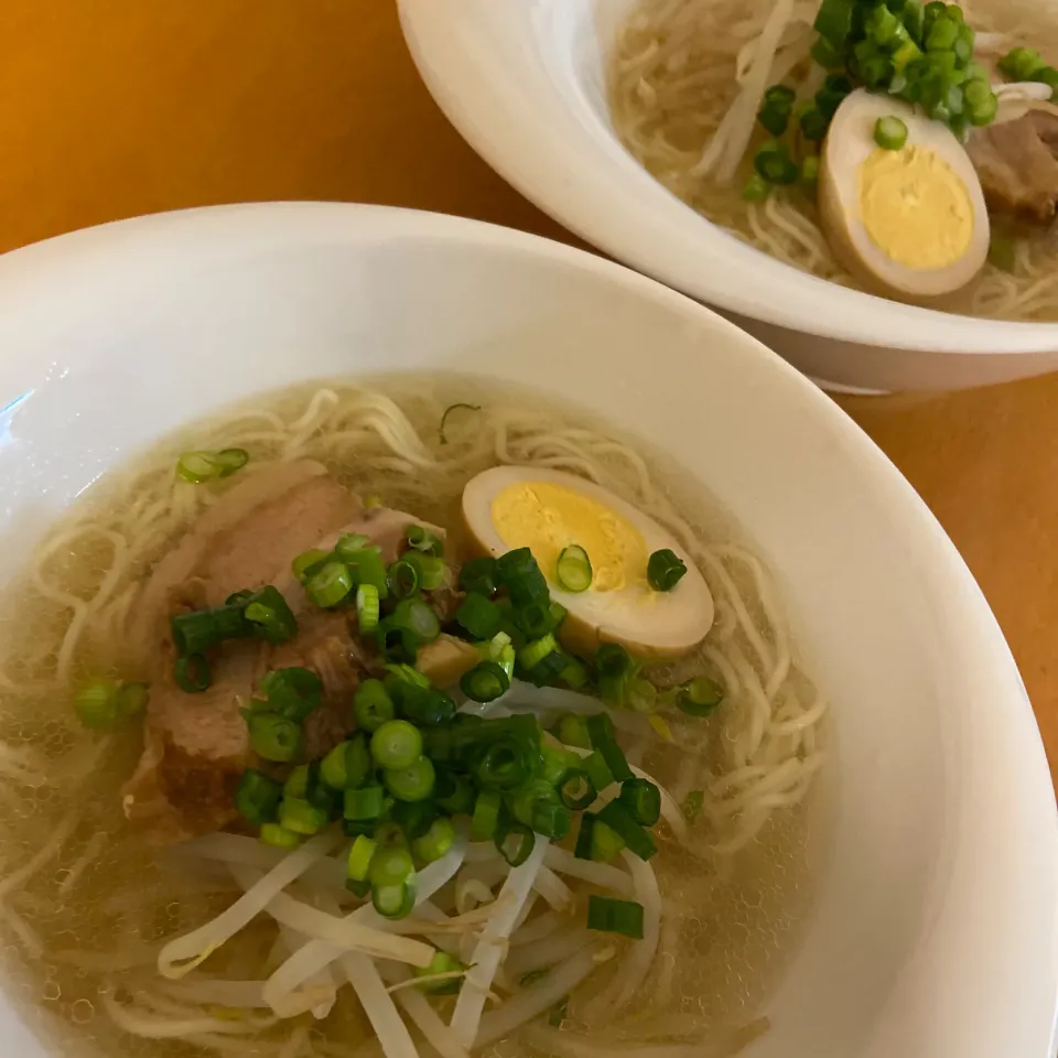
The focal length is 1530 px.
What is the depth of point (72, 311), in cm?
27.7
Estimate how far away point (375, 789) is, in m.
0.253
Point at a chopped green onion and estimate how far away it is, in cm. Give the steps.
Location: (208, 627)
Opposite edges: (173, 637), (245, 618)
Size in pixels = √((245 - 173)² + (637 - 618)²) = 74 px
True size ≈ 1.3 cm
Distance = focal length · true size / size in pixels = 1530 · 1.3 / 74 = 26.9 cm
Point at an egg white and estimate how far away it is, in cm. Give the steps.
Location: (611, 607)
Opposite edges: (472, 479), (699, 643)
Size in pixels = √((699 - 472)² + (643 - 479)²) = 280 px
True size ≈ 5.5 cm
Distance = focal length · true size / size in pixels = 1530 · 5.5 / 280 = 30.1 cm
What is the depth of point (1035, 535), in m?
0.347
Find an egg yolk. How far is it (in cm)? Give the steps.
Location: (568, 527)
Opposite edges: (494, 497), (646, 565)
Size in pixels = √((646 - 494)² + (565 - 497)²) = 167 px
True size ≈ 3.3 cm
Distance = focal length · true size / size in pixels = 1530 · 3.3 / 167 = 30.2 cm
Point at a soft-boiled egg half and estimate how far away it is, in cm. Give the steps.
Location: (608, 554)
Opposite edges: (478, 475), (701, 640)
Size in pixels = √((701 - 478)² + (640 - 475)²) = 277 px
True size ≈ 5.5 cm
Distance = focal length · true size / size in pixels = 1530 · 5.5 / 277 = 30.4 cm
